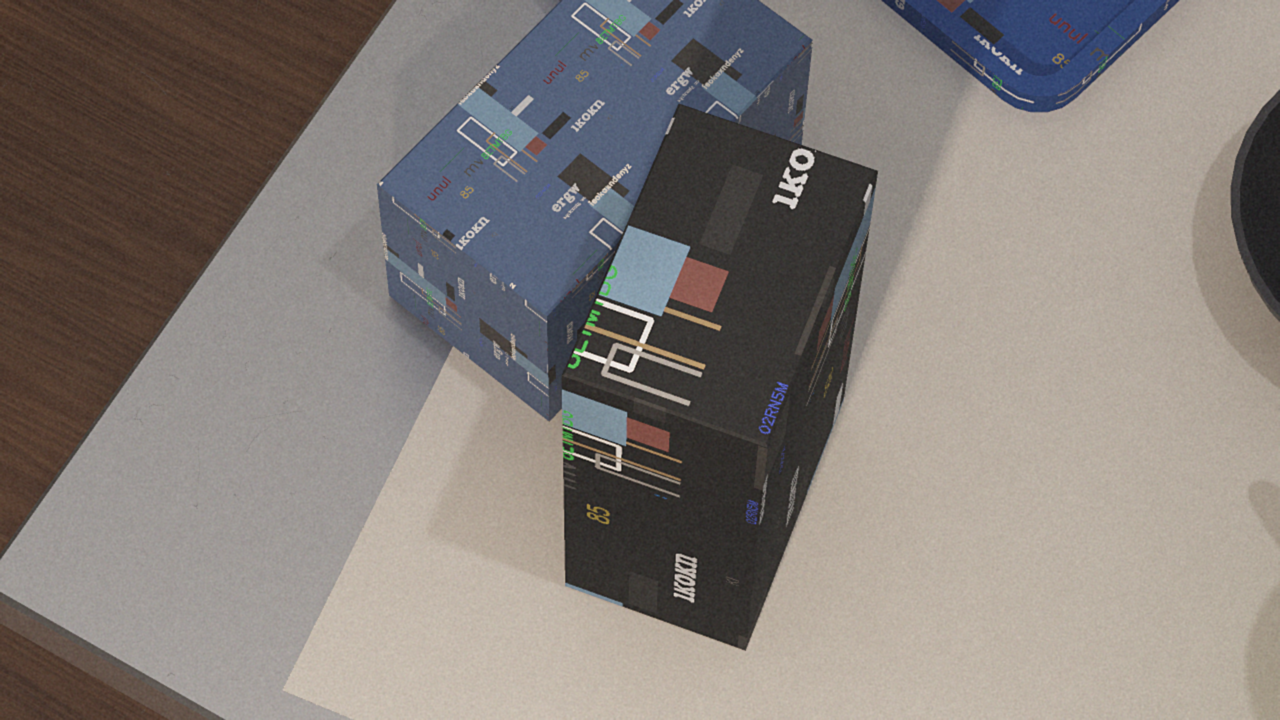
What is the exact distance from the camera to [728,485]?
1.036 meters

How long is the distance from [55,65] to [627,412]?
48.74 inches

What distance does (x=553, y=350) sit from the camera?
3.722ft

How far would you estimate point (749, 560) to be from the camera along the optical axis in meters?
1.079

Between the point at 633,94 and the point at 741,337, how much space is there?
14.8 centimetres

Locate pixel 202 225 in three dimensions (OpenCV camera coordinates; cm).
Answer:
(-25.6, -7.9, 214.6)

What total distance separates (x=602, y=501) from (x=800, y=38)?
0.169 metres

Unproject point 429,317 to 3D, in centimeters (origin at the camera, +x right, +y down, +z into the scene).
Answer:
(-6.8, -1.4, 118.4)

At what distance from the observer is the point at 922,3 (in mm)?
1234

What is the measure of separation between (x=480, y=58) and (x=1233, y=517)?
0.966ft

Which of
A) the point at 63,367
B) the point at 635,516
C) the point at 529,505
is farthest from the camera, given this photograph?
the point at 63,367

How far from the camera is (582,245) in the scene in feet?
3.666

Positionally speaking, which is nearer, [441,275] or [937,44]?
[441,275]

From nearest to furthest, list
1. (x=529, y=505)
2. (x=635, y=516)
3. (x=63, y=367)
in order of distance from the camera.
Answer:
(x=635, y=516) < (x=529, y=505) < (x=63, y=367)

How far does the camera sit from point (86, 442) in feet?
3.852

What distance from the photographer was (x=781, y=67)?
3.756ft

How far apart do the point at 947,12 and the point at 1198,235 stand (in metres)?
0.113

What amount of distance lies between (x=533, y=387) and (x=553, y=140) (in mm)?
83

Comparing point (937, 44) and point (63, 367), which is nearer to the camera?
point (937, 44)

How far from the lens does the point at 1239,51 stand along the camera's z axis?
48.85 inches

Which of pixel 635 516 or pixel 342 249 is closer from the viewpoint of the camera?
pixel 635 516

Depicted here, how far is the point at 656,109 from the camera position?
1.138 meters

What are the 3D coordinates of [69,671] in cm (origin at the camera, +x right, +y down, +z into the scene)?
(-31.5, 17.2, 202.7)
